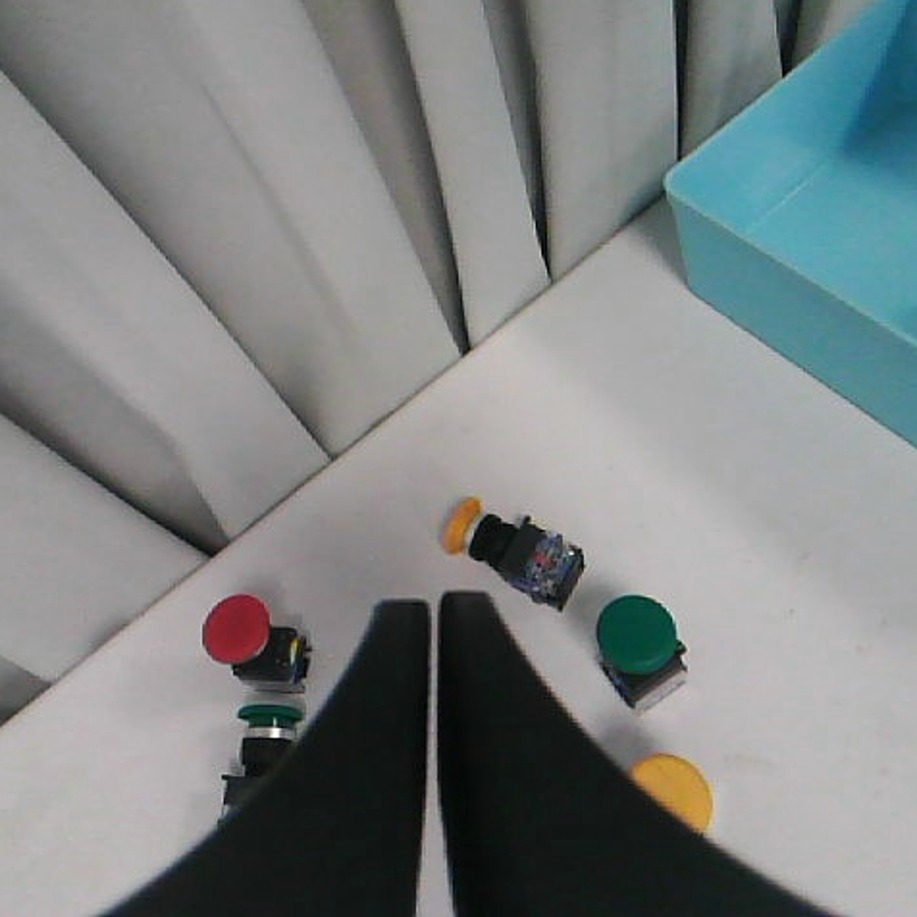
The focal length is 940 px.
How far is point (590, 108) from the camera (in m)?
0.557
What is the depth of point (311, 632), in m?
0.591
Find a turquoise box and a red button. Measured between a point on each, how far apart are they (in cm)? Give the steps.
Turquoise box: at (910, 160), depth ≈ 65.1 cm
Red button: at (237, 623), depth ≈ 52.0 cm
Offset in the image plane ≈ 51.7 cm
Depth offset = 65.1 − 52.0 = 13.1 cm
Total distance = √(offset in the image plane² + depth offset²) = √(51.7² + 13.1²) = 53.3 cm
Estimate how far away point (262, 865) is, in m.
0.064
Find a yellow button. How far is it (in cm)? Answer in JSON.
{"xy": [665, 777], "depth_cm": 42.4}
